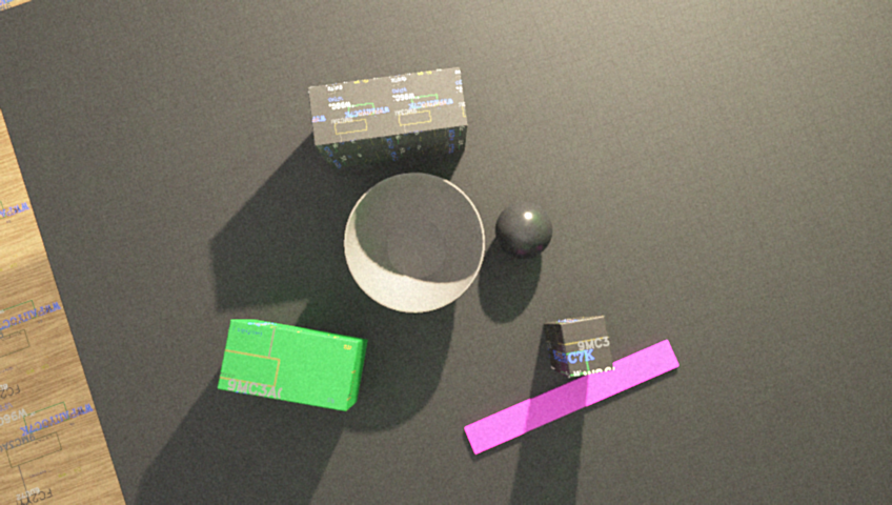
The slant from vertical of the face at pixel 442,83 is 90°.
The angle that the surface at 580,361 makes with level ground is 0°.
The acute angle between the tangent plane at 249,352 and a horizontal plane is 0°.
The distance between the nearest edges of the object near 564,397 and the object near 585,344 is 0.010 m.
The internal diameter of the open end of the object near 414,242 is 0.128 m.
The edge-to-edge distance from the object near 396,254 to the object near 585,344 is 0.083 m.
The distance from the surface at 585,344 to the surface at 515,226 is 0.137 m.
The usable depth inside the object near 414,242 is 0.063 m.
